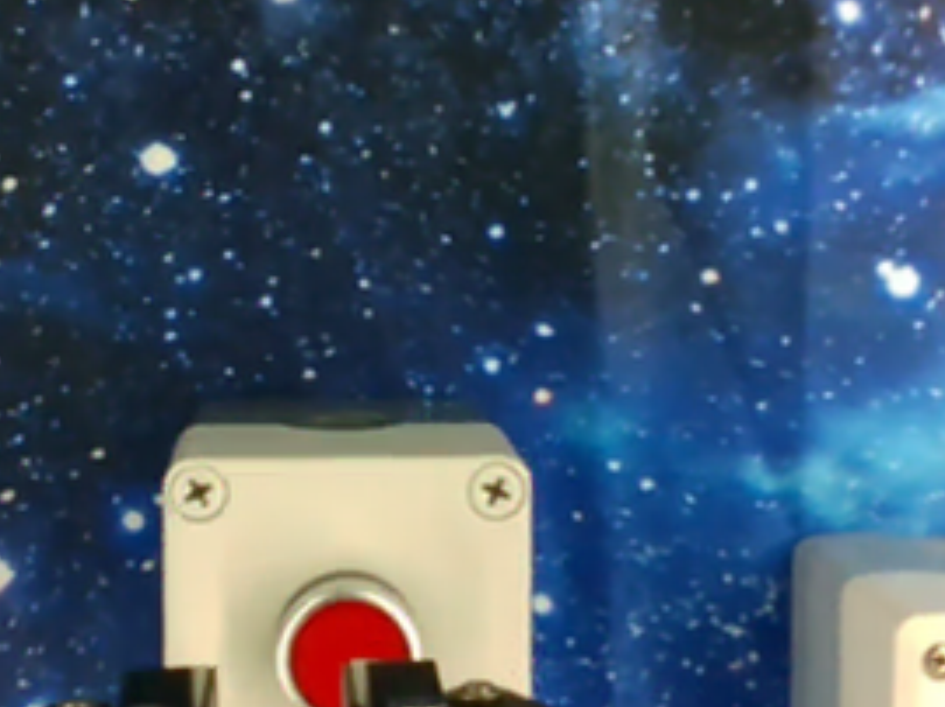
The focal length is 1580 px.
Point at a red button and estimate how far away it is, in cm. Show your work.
Position in the image: (344, 635)
Edges: (300, 689), (386, 612)
Size in pixels = √((386 - 300)² + (689 - 612)²) = 115 px
True size ≈ 2.3 cm
Depth = focal length · true size / size in pixels = 1580 · 2.3 / 115 = 31.6 cm
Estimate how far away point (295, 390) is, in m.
0.40
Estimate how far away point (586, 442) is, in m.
0.40
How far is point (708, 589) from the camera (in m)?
0.41
